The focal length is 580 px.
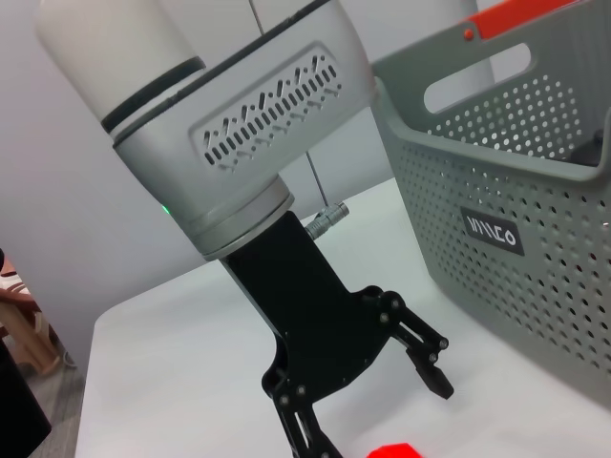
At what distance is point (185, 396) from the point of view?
49.9cm

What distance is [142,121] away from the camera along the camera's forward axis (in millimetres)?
250

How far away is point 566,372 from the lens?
0.349 meters

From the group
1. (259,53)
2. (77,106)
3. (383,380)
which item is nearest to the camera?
(259,53)

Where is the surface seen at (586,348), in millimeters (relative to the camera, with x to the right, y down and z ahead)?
(148, 63, 314)

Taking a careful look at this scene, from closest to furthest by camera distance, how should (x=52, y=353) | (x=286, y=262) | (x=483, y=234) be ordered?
1. (x=286, y=262)
2. (x=483, y=234)
3. (x=52, y=353)

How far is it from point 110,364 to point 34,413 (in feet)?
0.708

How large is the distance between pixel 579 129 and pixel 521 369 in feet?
0.873

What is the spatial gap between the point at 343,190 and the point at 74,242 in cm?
35.9

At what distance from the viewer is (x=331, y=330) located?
30.5 centimetres

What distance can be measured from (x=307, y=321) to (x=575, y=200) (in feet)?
0.460

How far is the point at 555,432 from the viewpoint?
333mm

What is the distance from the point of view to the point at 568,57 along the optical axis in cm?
51.0

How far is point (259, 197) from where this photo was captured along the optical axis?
27.4cm

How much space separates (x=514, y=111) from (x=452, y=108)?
6.1cm

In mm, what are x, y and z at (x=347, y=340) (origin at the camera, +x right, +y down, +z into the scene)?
(19, 58, 309)

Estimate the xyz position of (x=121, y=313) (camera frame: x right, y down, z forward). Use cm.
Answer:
(-22.9, 9.8, 70.2)

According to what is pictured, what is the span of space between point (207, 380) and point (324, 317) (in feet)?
0.796

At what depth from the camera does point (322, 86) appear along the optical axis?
0.865 ft

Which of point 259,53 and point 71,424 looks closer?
point 259,53

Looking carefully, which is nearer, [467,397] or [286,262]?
[286,262]

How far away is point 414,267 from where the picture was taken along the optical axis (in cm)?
54.7

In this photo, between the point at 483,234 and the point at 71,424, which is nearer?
the point at 483,234
